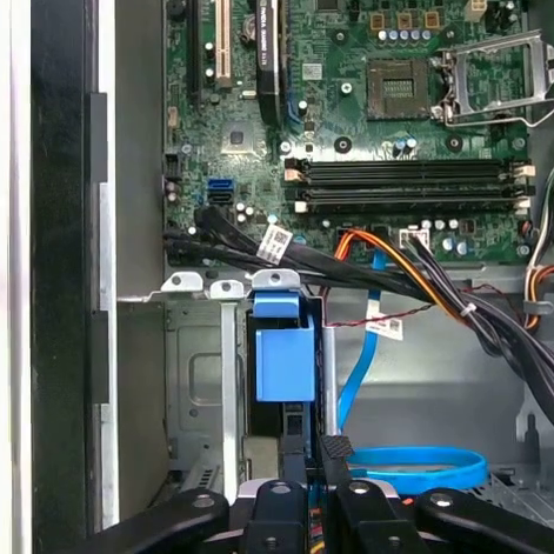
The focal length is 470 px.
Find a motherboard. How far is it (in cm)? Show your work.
Location: (379, 108)
Edge pixels: (165, 122), (527, 128)
Size in pixels = √((527 - 165)² + (128 - 122)²) = 362 px
Physical size ≈ 24.3 cm
Distance from the camera = focal length × physical size / size in pixels = 470 × 24.3 / 362 = 31.5 cm
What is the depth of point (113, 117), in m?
0.165
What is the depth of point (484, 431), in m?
0.323
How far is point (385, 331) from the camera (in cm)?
26.4
